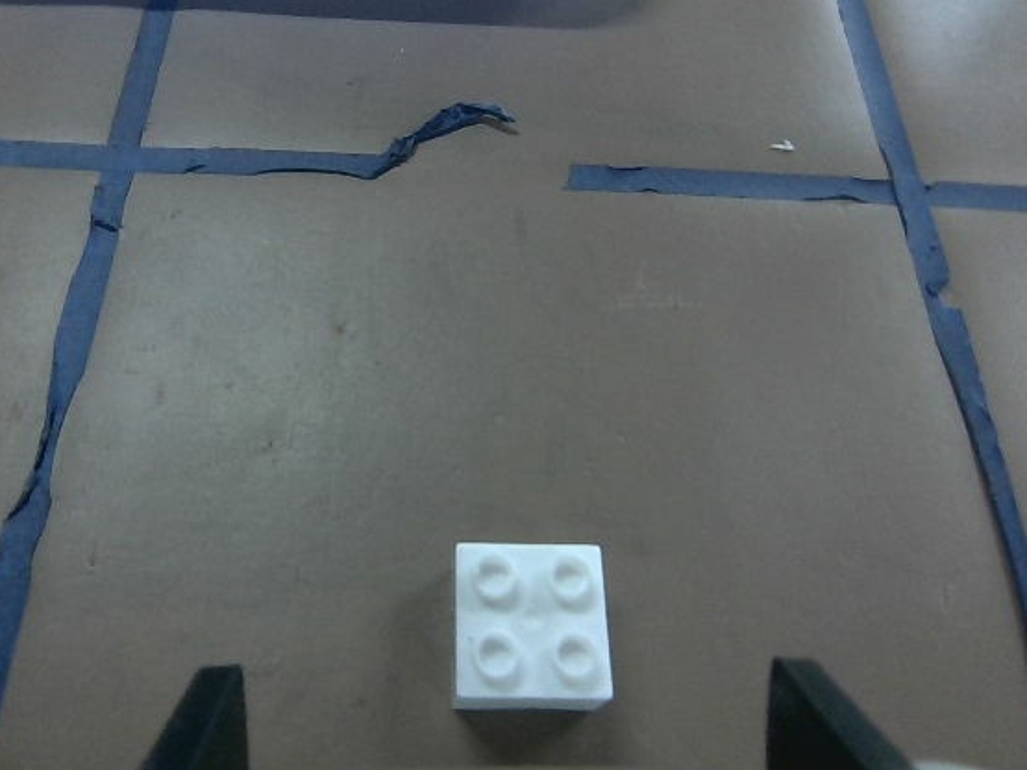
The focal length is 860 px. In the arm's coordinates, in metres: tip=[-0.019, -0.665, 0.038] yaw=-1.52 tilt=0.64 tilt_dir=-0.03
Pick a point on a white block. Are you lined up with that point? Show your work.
White block: at (532, 609)
Going straight down, the gripper lands at: (493, 698)
Gap right in the picture ≈ 0.009 m
Gap up in the picture ≈ 0.017 m
Picture right, in the arm's axes = (cos(yaw), sin(yaw)) = (cos(-1.52), sin(-1.52)) = (0.051, -0.999)
Picture up, in the arm's axes = (-sin(yaw), cos(yaw)) = (0.999, 0.051)
Move = gap right × picture right + gap up × picture up = 0.009 × (0.051, -0.999) + 0.017 × (0.999, 0.051) = (0.017, -0.008) m
New position = tip + move = (-0.019, -0.665) + (0.017, -0.008) = (-0.002, -0.673) m
Distance to move = √(0.017² + (-0.008)²) = 0.019 m
Lined up (within 0.02 m)? 0.019 < 0.02, so yes
